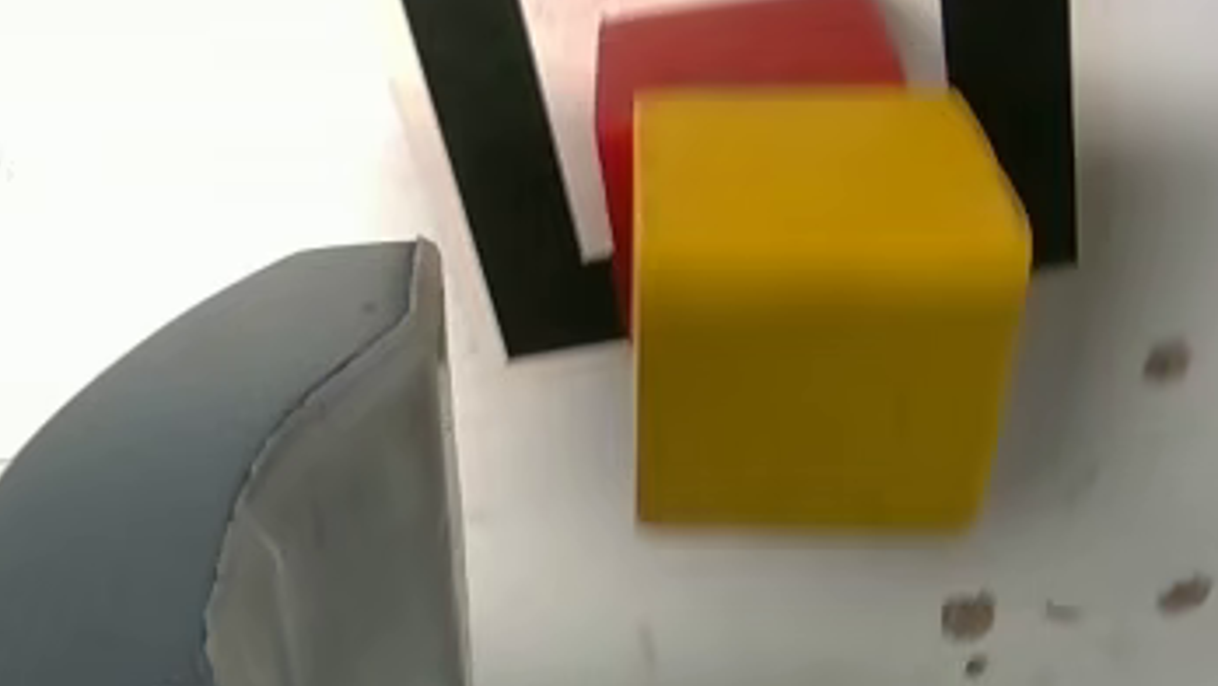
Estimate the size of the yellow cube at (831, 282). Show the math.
Actual size ~ 5.3 cm
Edges: (831, 92), (831, 526)
Size in pixels = 526 - 92 = 434 px
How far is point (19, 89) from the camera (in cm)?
23.0
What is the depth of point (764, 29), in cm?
19.5
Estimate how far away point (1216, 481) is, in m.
0.246
